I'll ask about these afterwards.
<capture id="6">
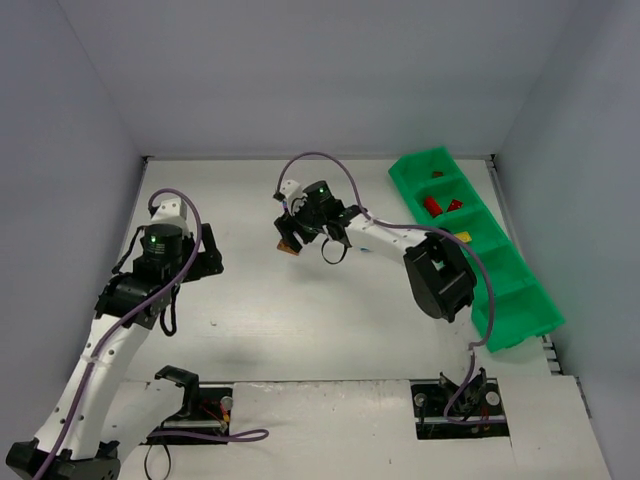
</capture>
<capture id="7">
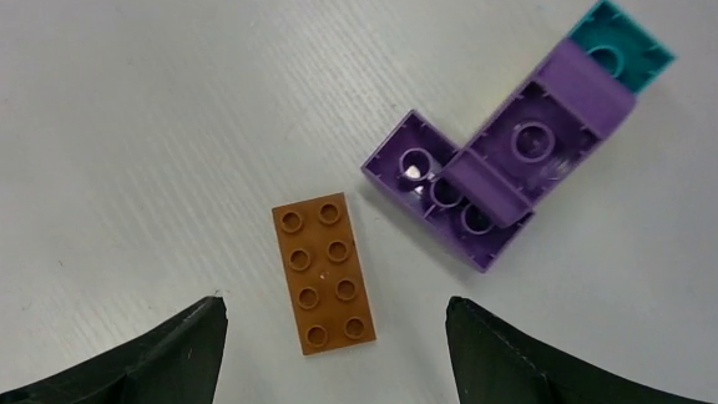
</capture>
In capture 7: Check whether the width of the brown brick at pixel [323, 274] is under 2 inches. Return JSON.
{"value": true}

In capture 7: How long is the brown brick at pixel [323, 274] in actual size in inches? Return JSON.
{"value_in": 2.4}

